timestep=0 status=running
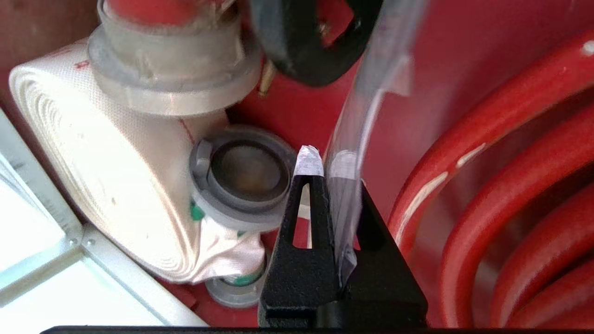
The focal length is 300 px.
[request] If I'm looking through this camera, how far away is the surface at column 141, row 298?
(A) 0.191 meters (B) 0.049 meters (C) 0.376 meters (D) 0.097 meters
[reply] C
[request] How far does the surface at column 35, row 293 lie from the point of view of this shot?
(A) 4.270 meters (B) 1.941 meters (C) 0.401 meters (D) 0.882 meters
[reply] C
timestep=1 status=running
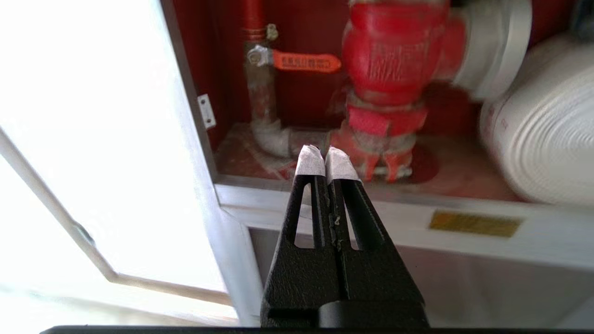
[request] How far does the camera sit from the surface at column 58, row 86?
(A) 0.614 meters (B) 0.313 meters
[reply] A
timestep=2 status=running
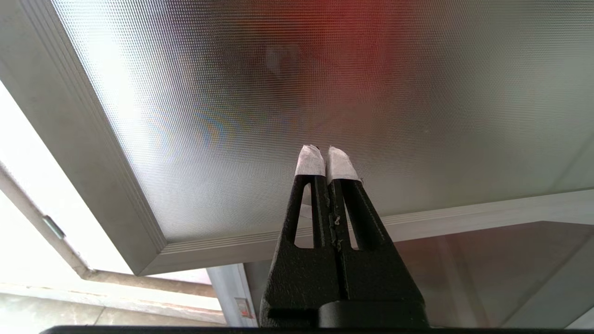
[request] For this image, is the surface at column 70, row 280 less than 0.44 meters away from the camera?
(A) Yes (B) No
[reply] B
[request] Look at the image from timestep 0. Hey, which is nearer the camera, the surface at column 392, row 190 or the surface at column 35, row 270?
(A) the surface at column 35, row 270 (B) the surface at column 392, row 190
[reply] B
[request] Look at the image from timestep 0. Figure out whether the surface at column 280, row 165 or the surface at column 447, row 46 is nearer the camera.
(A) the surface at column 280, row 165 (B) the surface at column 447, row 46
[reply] B
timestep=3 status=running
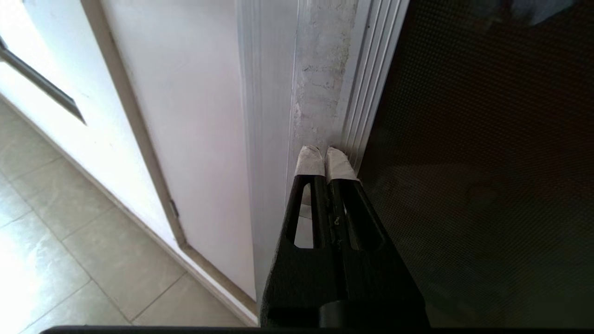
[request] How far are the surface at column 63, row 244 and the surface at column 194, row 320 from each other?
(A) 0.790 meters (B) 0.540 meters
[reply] A
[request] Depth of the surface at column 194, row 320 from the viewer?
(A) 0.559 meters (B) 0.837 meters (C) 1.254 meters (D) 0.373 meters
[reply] C
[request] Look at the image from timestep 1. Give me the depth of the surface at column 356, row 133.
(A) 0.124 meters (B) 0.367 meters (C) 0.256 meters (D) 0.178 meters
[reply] B
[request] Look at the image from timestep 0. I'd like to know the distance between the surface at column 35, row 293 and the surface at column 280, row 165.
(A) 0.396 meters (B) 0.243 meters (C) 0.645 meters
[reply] A
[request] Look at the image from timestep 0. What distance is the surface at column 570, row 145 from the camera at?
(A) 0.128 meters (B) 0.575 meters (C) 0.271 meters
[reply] A
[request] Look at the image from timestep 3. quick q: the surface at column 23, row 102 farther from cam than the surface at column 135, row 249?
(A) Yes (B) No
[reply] A
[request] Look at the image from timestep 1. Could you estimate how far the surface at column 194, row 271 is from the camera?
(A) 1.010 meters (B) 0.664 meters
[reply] A
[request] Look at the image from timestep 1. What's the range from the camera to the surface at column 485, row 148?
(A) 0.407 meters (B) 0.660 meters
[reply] A
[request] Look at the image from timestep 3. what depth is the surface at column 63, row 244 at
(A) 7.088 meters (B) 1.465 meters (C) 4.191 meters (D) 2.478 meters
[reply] B
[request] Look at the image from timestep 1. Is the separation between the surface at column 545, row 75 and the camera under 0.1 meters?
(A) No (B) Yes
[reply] A
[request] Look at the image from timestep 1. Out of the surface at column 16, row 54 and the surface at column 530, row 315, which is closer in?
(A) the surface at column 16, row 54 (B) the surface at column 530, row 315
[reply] B
